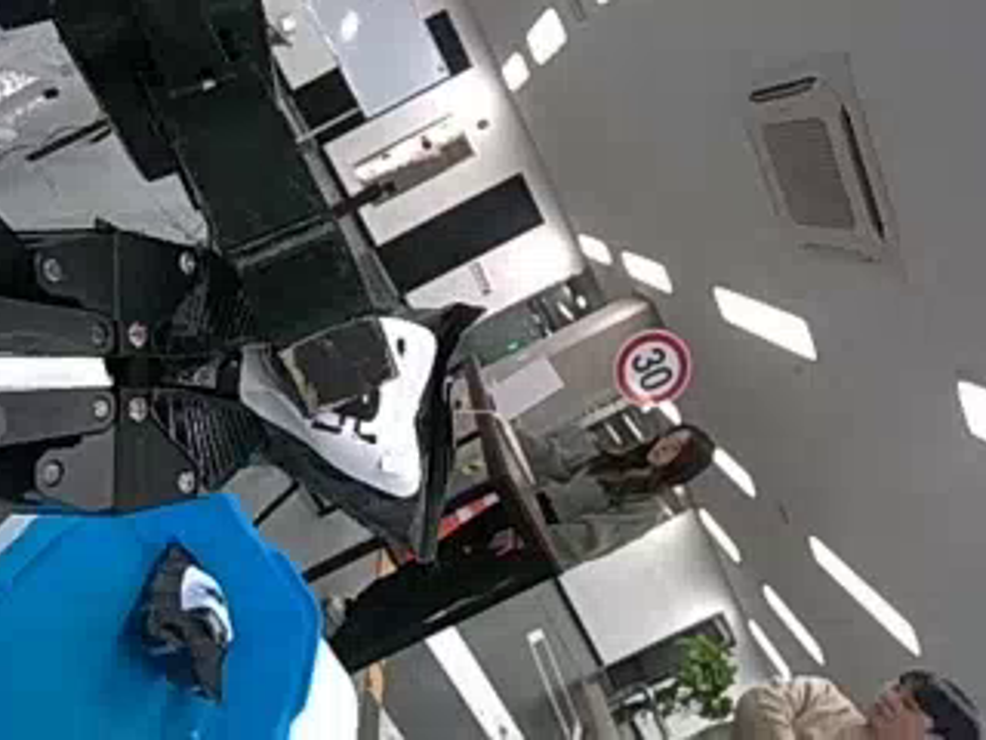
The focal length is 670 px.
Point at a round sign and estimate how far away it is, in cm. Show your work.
Position in the image: (654, 368)
Endpoints: (653, 328), (653, 405)
Size in pixels = 405 − 328 = 77 px
Real size ≈ 45.2 cm
Distance from the camera = focal length × real size ÷ size in pixels = 670 × 45.2 ÷ 77 = 393.3 cm
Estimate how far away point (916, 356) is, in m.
2.933
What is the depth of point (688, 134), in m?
3.931
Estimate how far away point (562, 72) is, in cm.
540.5
